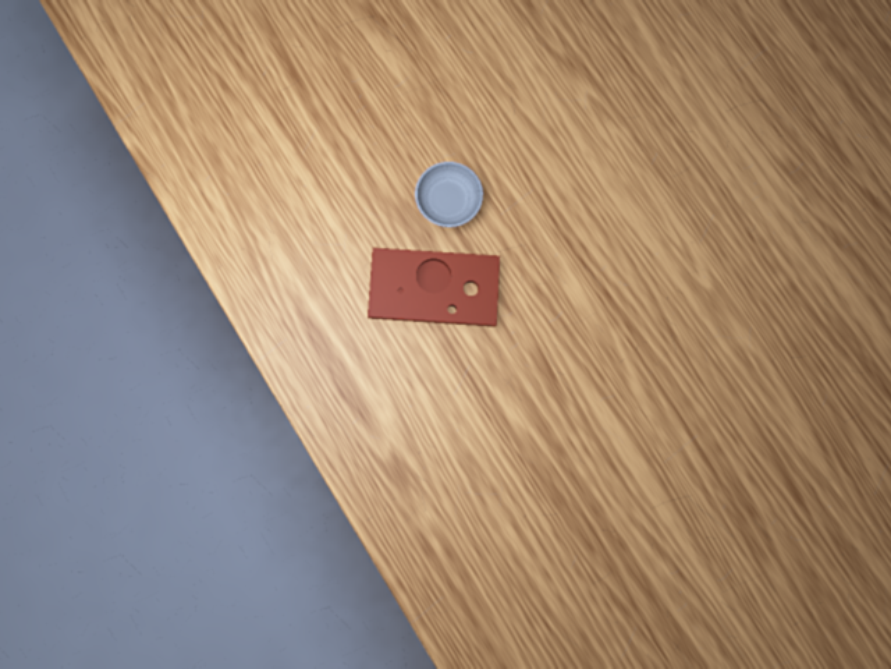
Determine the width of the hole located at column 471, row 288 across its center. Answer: 2 cm
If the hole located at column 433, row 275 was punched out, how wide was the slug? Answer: 5 cm
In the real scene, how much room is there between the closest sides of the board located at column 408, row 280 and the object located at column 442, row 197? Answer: 3 cm
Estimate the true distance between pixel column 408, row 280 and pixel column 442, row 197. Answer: 12 cm
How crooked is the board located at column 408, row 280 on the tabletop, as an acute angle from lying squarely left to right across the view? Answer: 3 degrees
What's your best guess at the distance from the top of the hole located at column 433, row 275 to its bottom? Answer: 1 cm
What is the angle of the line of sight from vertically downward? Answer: 10 degrees
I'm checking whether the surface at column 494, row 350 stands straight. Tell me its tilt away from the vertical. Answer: 90 degrees
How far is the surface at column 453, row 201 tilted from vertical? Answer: 90 degrees
